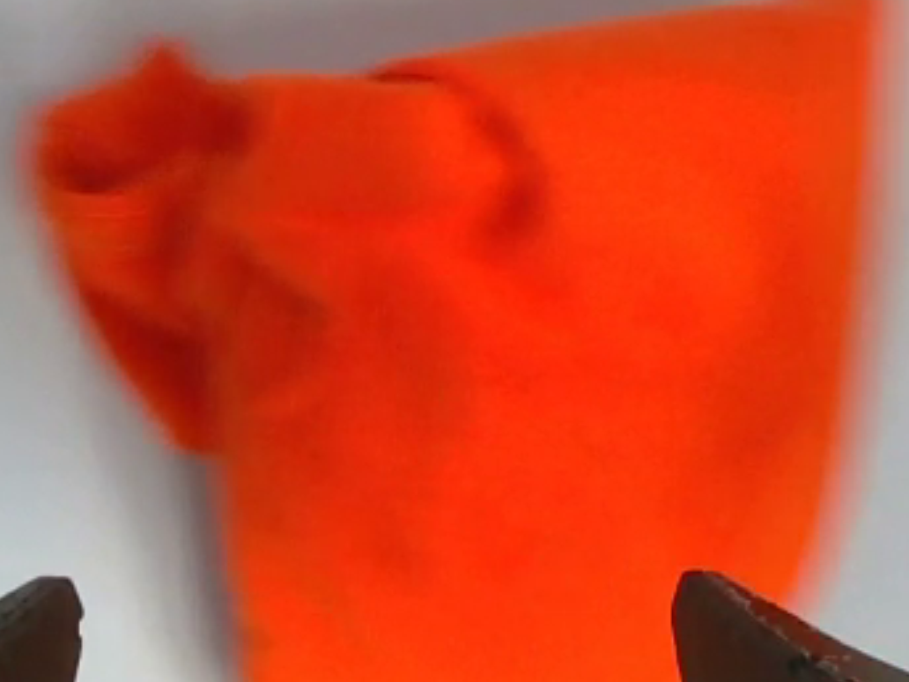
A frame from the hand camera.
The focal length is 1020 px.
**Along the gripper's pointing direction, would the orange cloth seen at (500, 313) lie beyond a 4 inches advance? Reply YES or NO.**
NO.

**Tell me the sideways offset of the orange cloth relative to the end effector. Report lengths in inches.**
1.0 inches right.

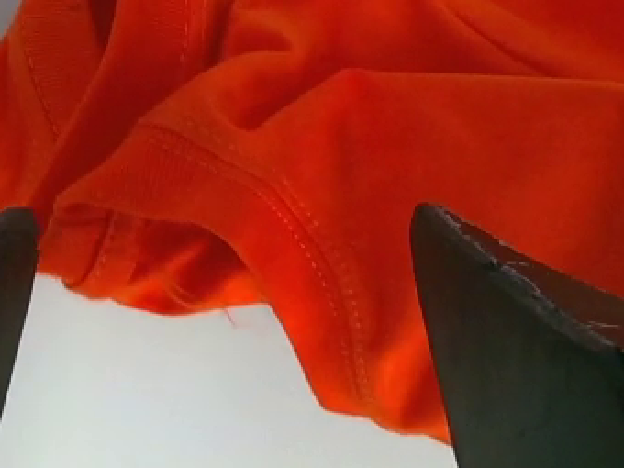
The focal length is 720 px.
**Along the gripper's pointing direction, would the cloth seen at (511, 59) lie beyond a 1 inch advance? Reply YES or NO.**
YES.

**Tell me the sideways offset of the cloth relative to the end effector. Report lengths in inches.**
3.2 inches right.

